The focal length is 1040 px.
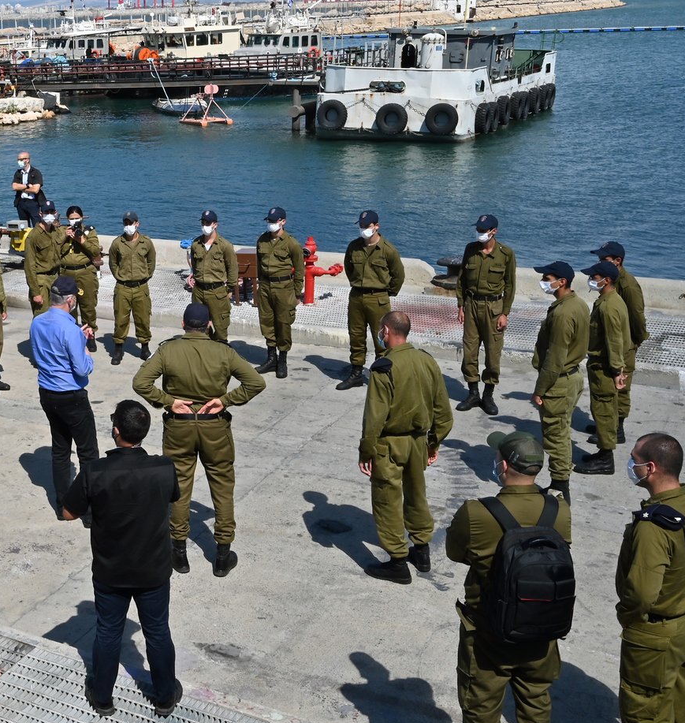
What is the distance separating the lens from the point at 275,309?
9.83m

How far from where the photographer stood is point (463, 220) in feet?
96.7

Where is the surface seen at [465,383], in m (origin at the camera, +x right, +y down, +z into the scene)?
(1.16, 0.21, 9.88)

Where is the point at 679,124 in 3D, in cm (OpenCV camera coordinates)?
(1559, -1099, 4834)

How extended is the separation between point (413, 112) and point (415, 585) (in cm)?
3604

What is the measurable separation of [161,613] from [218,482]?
5.62 ft

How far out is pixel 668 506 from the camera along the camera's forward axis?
4107mm

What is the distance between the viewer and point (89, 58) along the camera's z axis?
2573 inches

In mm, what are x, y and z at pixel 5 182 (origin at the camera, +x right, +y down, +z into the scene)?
(-11961, -6341, 36045)

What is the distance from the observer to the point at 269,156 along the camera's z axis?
42.1 metres

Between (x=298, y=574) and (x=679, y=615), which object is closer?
(x=679, y=615)

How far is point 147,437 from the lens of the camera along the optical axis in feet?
28.4

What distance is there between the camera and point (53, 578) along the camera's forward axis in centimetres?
616

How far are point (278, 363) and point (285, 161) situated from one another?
3169 cm

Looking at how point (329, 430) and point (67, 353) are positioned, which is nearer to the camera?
point (67, 353)

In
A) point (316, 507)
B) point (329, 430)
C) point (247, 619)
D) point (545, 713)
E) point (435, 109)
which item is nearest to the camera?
point (545, 713)

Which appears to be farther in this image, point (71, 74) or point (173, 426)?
point (71, 74)

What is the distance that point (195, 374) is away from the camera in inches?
230

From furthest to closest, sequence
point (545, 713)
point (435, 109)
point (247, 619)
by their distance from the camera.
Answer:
point (435, 109)
point (247, 619)
point (545, 713)

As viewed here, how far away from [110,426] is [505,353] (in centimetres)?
393

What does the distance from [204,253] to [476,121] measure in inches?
1315

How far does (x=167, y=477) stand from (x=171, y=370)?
5.14 feet

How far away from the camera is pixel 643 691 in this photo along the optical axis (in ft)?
14.0
